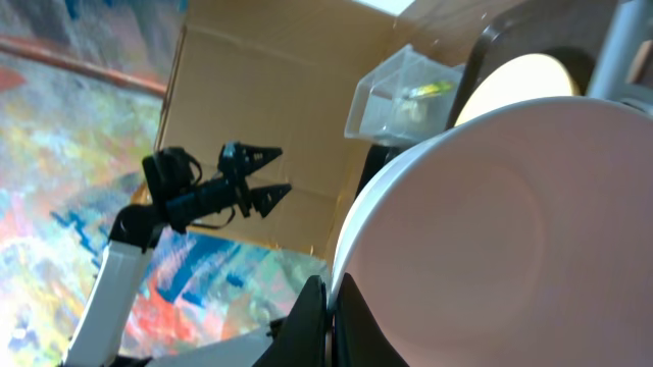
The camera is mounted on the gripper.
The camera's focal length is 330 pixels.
Input: How far does point (95, 298) lie from the point of view of this shot? Measure in millimetres. No need to be exact.
Output: Roughly 480 mm from the viewpoint.
Input: How far does point (579, 141) lie from the point of view of this shot? Measure in millimetres. No need to be exact.
Output: Roughly 110 mm from the viewpoint.
Input: How far does point (389, 298) lie from the point of view of this shot? Measure in millimetres. No need to be exact.
Output: Roughly 134 mm from the viewpoint.
